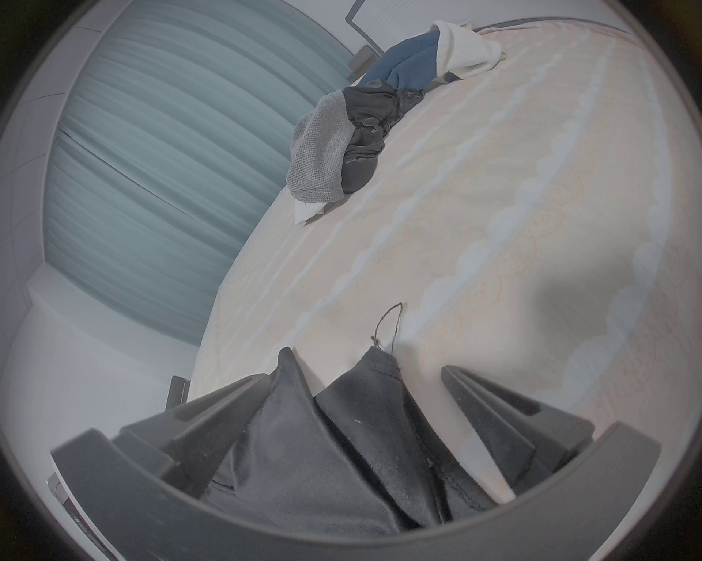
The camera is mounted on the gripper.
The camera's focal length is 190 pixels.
1. Kindly provide the distance between pixel (315, 181) and pixel (359, 349). Measure in cm.
21.0 cm
2. Kindly provide the distance between pixel (185, 218) and pixel (200, 140). Measure in cm.
62.8 cm
3. Kindly provide the distance between pixel (434, 239) and pixel (196, 177). Measure in cm.
170.8 cm
4. Given pixel (434, 239) and pixel (315, 181), return the one farther from the camera.
Pixel (315, 181)
5. Can you tell how far pixel (196, 177) is from the camera in cm?
106.3 cm
6. Who is nearer to the camera, pixel (185, 218) or pixel (200, 140)?
Pixel (200, 140)
